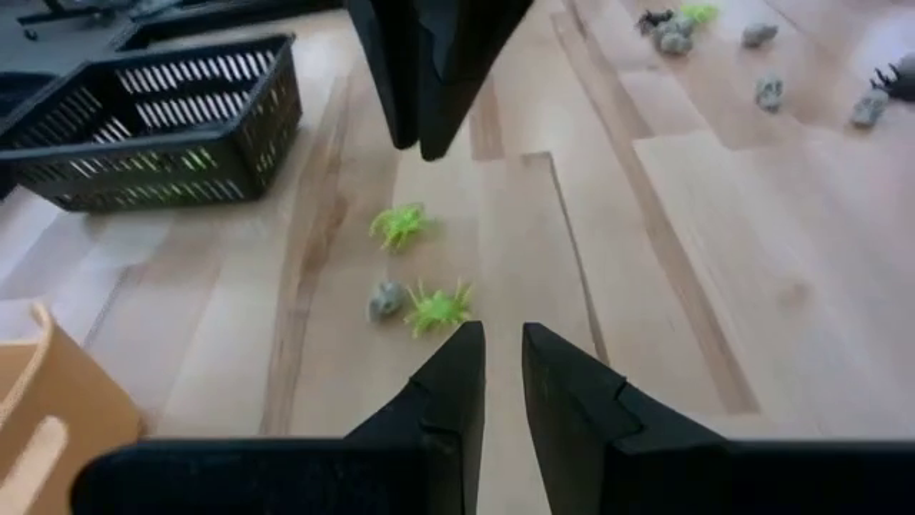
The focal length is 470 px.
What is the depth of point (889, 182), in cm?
20.5
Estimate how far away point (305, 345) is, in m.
0.19
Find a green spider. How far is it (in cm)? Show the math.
Location: (443, 309)
Opposite edges: (414, 309), (467, 307)
Apparent size = sqrt((467 - 414)**2 + (309 - 307)**2) = 53 px
Real size ~ 2.2 cm
Depth = focal length * real size / apparent size = 470 * 2.2 / 53 = 19.5 cm
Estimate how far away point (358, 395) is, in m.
0.17
